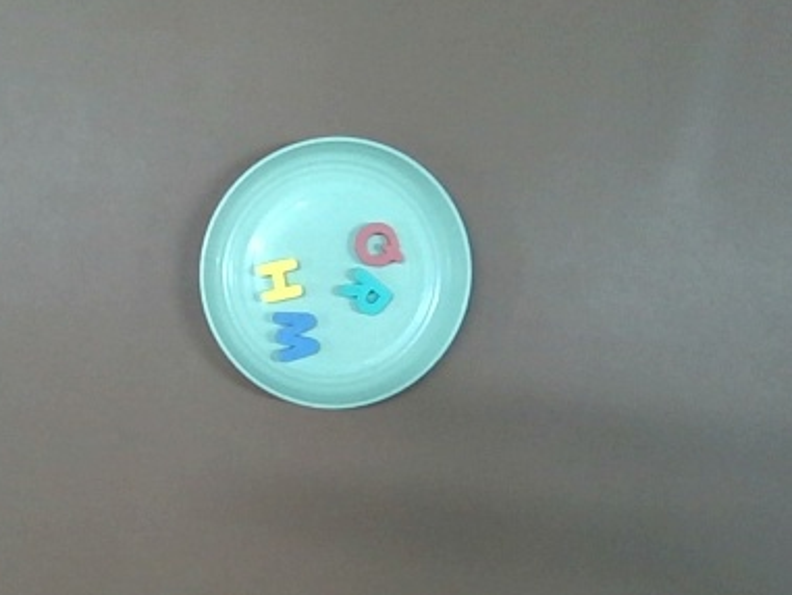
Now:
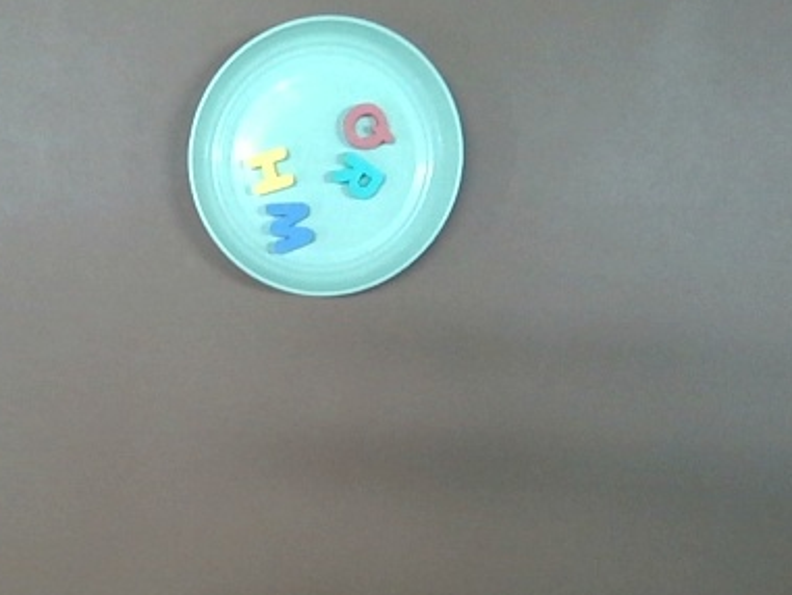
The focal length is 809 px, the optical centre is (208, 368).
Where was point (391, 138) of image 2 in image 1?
[401, 258]
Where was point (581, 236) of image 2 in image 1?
[581, 365]
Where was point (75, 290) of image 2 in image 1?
[76, 381]
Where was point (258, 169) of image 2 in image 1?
[268, 277]
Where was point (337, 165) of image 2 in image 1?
[347, 280]
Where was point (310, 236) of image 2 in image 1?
[315, 346]
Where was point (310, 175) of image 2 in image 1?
[319, 288]
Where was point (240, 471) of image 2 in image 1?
[228, 575]
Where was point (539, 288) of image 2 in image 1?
[538, 413]
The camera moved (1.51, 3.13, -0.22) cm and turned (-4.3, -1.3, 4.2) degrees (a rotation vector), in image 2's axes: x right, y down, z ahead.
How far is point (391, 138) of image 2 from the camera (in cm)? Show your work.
Match in image 1: (401, 258)
Lens distortion: small
Without the rotation = (401, 258) rotated by (4.3, 1.3, -4.2) degrees = (412, 180)
Disparity in y = 180 − 138 = 42 px
Pixels from centre = 180 − 368 = -188 px
Depth = (focal length × move down − pixels from centre × move ahead) / disparity = (809 × 3.13 − (-188) × (-0.22)) / 42 = (2532.17 − 41.36) / 42 = 2490.81 / 42 = 59.3 cm
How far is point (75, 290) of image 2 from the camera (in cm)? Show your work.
Match in image 1: (76, 381)
Lens distortion: small
Without the rotation = (76, 381) rotated by (4.3, 1.3, -4.2) degrees = (94, 329)
Disparity in y = 329 − 290 = 39 px
Pixels from centre = 329 − 368 = -39 px
Depth = (focal length × move down − pixels from centre × move ahead) / disparity = (809 × 3.13 − (-39) × (-0.22)) / 39 = (2532.17 − 8.58) / 39 = 2523.59 / 39 = 64.7 cm
